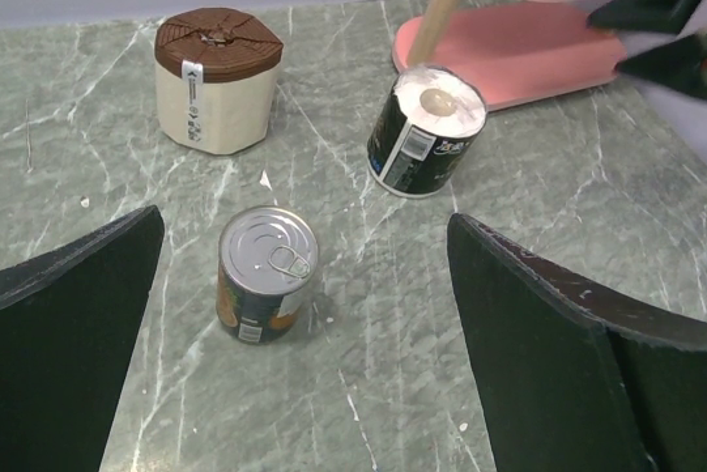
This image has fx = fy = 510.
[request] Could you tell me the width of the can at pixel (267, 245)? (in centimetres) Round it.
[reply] 7 cm
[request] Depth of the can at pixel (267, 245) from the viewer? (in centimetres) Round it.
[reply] 38 cm
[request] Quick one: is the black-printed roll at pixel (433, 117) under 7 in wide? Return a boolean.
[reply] True
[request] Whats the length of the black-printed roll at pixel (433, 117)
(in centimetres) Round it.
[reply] 14 cm
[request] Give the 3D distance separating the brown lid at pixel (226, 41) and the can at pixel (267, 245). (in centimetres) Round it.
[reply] 22 cm
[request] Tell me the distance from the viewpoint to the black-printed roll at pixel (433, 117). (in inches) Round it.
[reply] 20 in
